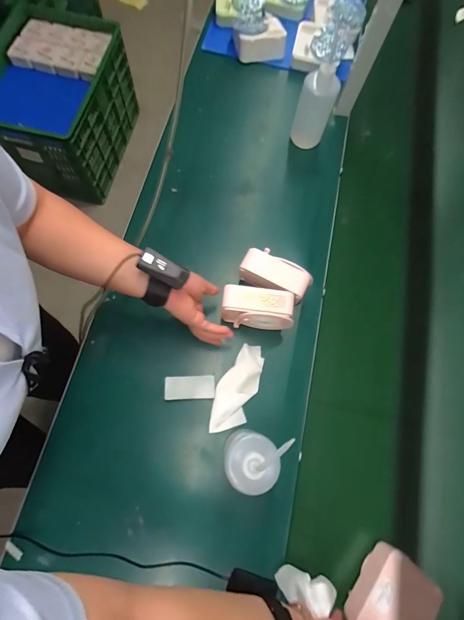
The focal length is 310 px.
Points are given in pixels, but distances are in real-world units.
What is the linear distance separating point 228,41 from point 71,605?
1.119m

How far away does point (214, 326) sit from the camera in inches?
20.81

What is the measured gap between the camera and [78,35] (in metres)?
1.275

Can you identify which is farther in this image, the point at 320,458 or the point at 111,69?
the point at 111,69

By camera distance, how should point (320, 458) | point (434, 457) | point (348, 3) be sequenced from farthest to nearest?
point (348, 3) → point (320, 458) → point (434, 457)

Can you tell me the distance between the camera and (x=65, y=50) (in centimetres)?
126.6

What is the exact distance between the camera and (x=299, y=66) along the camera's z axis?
31.64 inches

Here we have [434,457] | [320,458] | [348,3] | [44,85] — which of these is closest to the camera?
[434,457]

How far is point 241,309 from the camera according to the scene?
53.5 cm

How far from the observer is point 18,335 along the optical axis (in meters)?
0.309

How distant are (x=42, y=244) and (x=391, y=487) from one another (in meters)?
0.741

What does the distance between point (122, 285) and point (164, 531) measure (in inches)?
19.20

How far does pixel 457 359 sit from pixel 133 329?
2.123 ft

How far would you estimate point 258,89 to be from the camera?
0.827 metres

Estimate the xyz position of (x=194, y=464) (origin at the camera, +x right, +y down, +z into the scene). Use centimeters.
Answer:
(-8.1, 33.3, 66.9)

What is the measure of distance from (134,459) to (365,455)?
483 millimetres

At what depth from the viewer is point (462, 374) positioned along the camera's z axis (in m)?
0.583

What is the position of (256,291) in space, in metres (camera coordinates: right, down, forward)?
(0.042, -0.033, 0.544)

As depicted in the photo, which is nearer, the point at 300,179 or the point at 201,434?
the point at 201,434

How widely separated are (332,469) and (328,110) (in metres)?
0.738

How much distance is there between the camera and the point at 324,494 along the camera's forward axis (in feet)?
2.072

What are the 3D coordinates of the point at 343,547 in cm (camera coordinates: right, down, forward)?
(19.9, 42.2, 55.3)

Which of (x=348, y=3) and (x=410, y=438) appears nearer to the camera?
(x=410, y=438)
